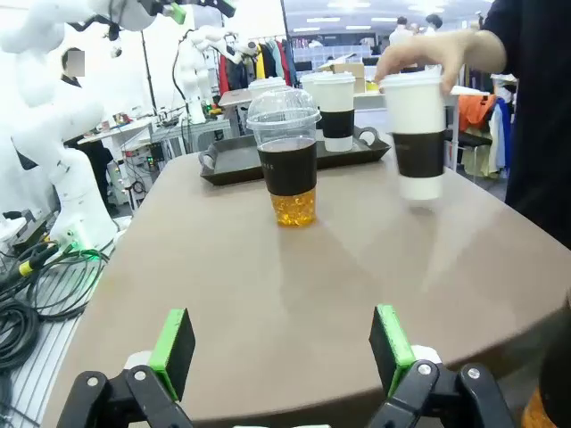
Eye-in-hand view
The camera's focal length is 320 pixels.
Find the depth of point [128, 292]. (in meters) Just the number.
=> 0.344
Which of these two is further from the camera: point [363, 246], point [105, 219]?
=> point [105, 219]
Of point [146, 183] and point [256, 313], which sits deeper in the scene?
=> point [146, 183]
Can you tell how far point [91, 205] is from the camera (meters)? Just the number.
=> 0.698
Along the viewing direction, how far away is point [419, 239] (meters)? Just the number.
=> 0.371
